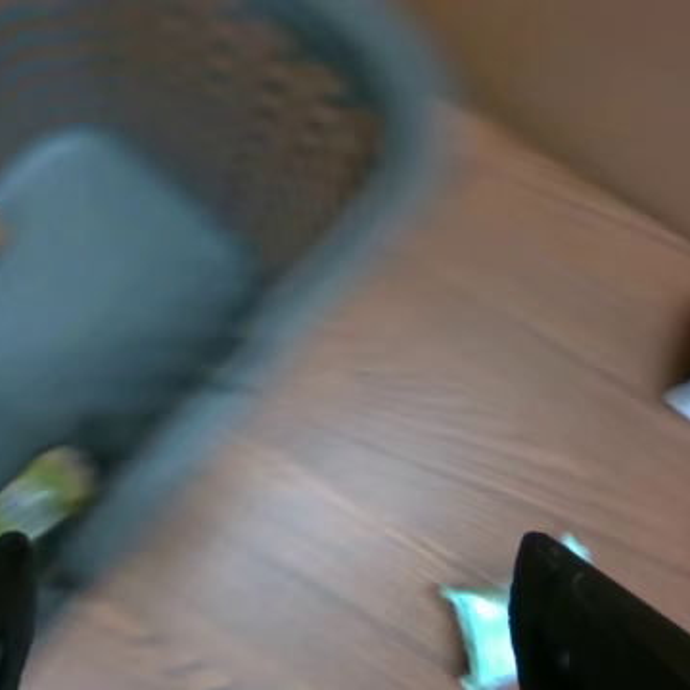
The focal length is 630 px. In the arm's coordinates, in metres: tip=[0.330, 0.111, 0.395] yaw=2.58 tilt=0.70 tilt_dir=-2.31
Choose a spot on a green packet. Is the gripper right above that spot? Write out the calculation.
Green packet: at (46, 491)
Spot straight below the gripper: (187, 507)
Offset right in the image: about -0.092 m
Offset up in the image: about 0.011 m
Image right, in the arm's axes = (cos(yaw), sin(yaw)) = (cos(2.58), sin(2.58)) = (-0.846, 0.533)
Image up, in the arm's axes = (-sin(yaw), cos(yaw)) = (-0.533, -0.846)
Move = offset right * image right + offset up * image up = -0.092 * (-0.846, 0.533) + 0.011 * (-0.533, -0.846) = (0.072, -0.058) m
New position = tip + move = (0.330, 0.111) + (0.072, -0.058) = (0.402, 0.053) m
Length of the move = sqrt(0.072^2 + (-0.058)^2) = 0.092 m
Lined up (within 0.02 m)? 0.092 >= 0.02, so no
